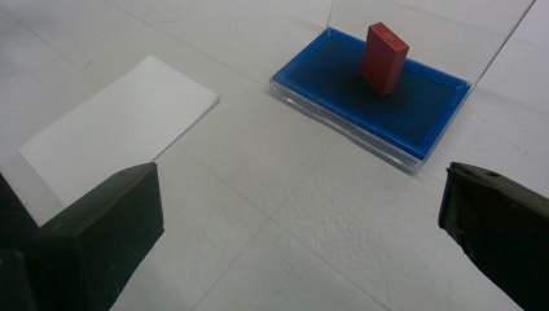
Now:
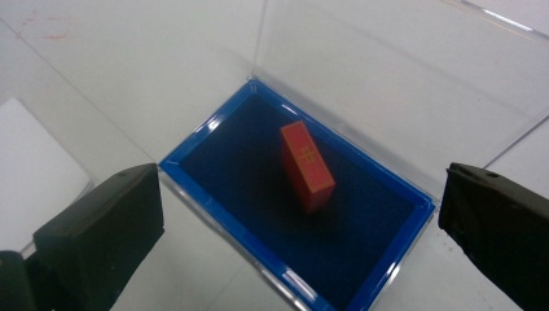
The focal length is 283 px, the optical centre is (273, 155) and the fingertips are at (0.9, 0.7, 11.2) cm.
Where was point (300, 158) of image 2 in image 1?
[384, 37]
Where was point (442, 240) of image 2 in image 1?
[477, 116]
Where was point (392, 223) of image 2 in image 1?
[441, 99]
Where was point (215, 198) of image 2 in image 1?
[315, 92]
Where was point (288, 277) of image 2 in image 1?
[375, 128]
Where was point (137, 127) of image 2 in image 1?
[244, 66]
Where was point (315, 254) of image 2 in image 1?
[391, 117]
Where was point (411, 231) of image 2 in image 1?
[454, 103]
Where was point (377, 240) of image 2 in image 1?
[432, 108]
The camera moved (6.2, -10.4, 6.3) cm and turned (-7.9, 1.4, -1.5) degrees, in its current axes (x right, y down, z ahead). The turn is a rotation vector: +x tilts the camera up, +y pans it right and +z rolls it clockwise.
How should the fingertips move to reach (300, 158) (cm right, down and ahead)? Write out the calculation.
Same point in image 1: (384, 37)
Lens distortion: small
Without the rotation = (384, 37) rotated by (7.9, -1.4, 1.5) degrees = (387, -7)
Shift in y = -7 - 158 = -165 px
Pixels from centre = -7 - 155 = -162 px
Depth = (focal length * move down - pixels from centre * move ahead) / shift = (283 * (-10.4) - (-162) * 6.3) / (-165) = (-2943.2 - (-1020.6)) / (-165) = -1922.6 / (-165) = 11.7 cm
Right of the camera = (x - centre x) * depth / focal length = (300 - 273) * 11.7 / 283 = 1.1 cm
Down from the camera = (y - centre y) * depth / focal length = (158 - 155) * 11.7 / 283 = 0.1 cm
Offset = (right, down, depth) - fingertips = (1.1, 0.1, 11.7) - (0.9, 0.7, 11.2) = (0.2, -0.6, 0.5) cm
If I closed now, would that point be between the fingertips? maybe
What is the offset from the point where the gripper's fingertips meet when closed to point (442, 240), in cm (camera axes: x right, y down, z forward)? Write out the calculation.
Same point in image 1: (477, 116)
Lens distortion: small
Without the rotation = (477, 116) rotated by (7.9, -1.4, 1.5) degrees = (474, 82)
Shift in y = 82 - 240 = -158 px
Pixels from centre = 82 - 155 = -73 px
Depth = (focal length * move down - pixels from centre * move ahead) / shift = (283 * (-10.4) - (-73) * 6.3) / (-158) = (-2943.2 - (-459.9)) / (-158) = -2483.3 / (-158) = 15.7 cm
Right of the camera = (x - centre x) * depth / focal length = (442 - 273) * 15.7 / 283 = 9.4 cm
Down from the camera = (y - centre y) * depth / focal length = (240 - 155) * 15.7 / 283 = 4.7 cm
Offset = (right, down, depth) - fingertips = (9.4, 4.7, 15.7) - (0.9, 0.7, 11.2) = (8.5, 4.0, 4.5) cm
If I closed now, would that point be between the fingertips? no
